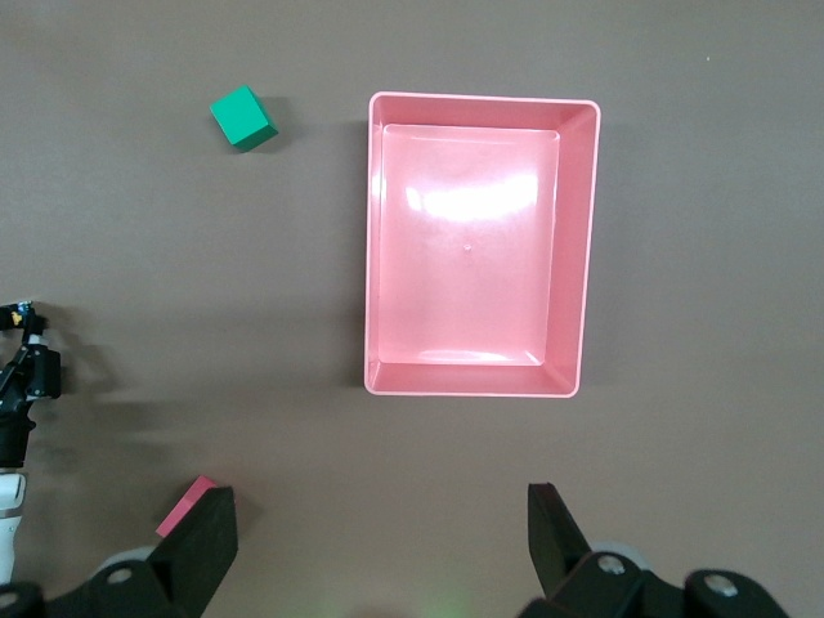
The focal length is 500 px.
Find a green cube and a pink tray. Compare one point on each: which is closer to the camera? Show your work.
Green cube: pixel (238, 112), depth ≈ 55.1 cm
Pink tray: pixel (482, 180), depth ≈ 61.8 cm
Depths: 55.1 < 61.8
Closer: green cube
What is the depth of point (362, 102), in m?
0.600
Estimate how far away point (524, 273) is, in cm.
63.7
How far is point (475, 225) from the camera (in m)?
0.627
